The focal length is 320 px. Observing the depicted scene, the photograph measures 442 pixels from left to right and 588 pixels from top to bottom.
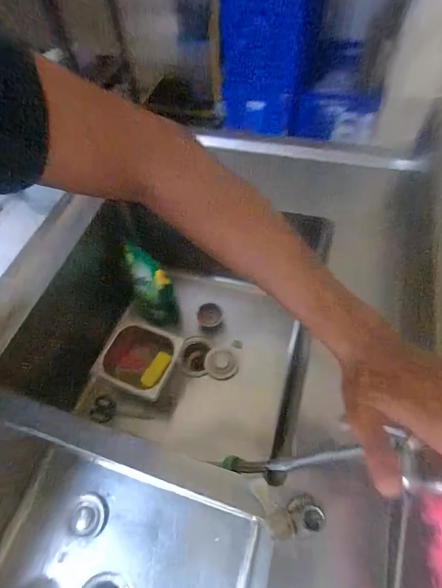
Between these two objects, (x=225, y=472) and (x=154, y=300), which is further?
(x=154, y=300)

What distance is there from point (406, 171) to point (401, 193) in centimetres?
4.8

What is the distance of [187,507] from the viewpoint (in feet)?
2.099

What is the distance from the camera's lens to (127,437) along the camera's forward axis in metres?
0.710

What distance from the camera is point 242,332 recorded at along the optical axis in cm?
90.4

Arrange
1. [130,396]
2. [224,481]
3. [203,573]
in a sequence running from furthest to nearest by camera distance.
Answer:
[130,396], [203,573], [224,481]

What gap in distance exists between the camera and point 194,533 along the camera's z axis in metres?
0.616

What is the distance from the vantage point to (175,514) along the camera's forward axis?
2.091ft

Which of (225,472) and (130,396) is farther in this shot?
(130,396)

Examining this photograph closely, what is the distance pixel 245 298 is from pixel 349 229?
31.8cm

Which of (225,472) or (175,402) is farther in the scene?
(175,402)

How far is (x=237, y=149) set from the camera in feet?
2.569

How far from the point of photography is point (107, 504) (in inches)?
25.72

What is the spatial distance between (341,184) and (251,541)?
80.3cm

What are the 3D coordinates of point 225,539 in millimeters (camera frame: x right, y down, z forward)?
(9, 487, 599)

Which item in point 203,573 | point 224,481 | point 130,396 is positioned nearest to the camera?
point 224,481

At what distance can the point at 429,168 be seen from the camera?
2.344ft

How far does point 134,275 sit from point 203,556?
2.055 feet

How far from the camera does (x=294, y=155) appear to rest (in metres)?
0.779

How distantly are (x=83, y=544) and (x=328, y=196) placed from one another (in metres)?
0.959

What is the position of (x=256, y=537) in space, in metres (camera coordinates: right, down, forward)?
(0.069, 0.469, 0.585)

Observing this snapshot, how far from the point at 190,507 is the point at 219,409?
31.7 centimetres

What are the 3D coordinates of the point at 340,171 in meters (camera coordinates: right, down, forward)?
(0.279, -0.287, 0.776)
